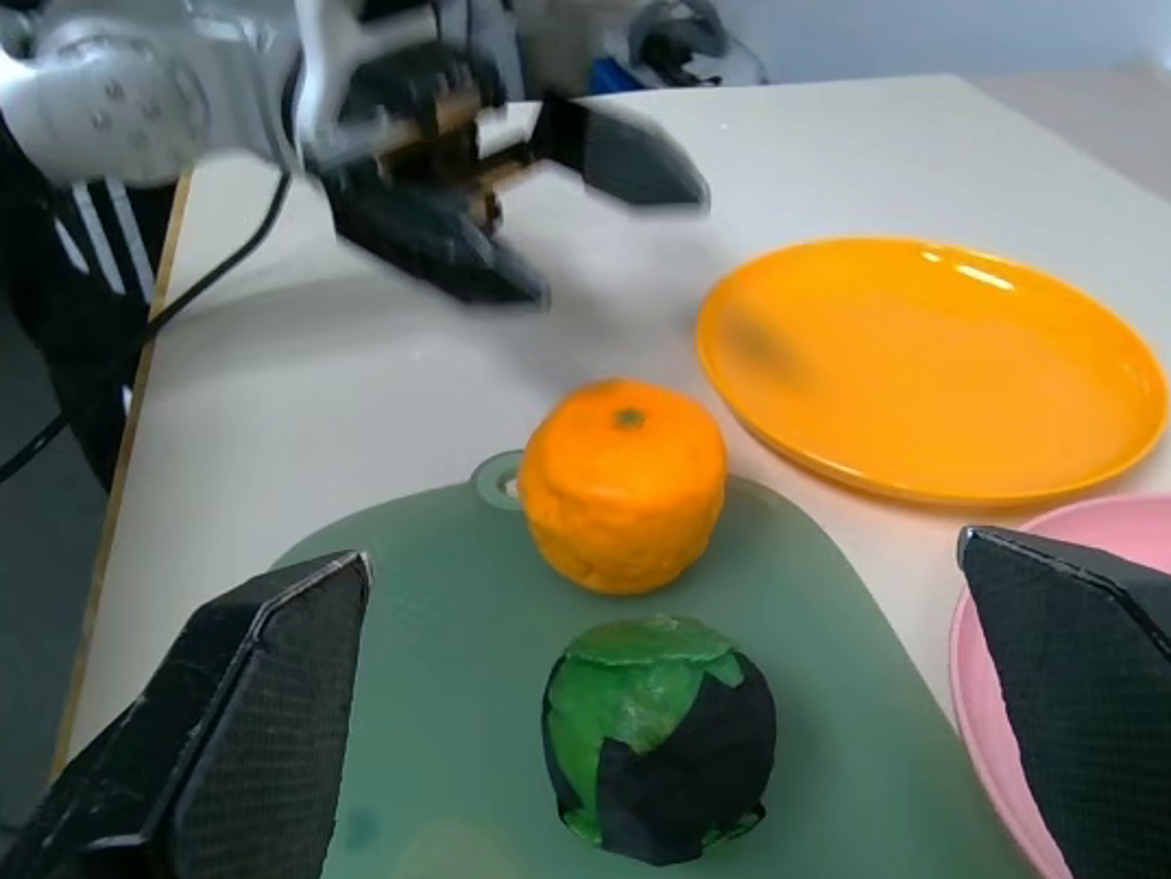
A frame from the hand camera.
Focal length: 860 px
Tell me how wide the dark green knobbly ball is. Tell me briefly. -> 5.8cm or so.
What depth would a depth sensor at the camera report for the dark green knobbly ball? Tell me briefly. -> Around 20.0cm.
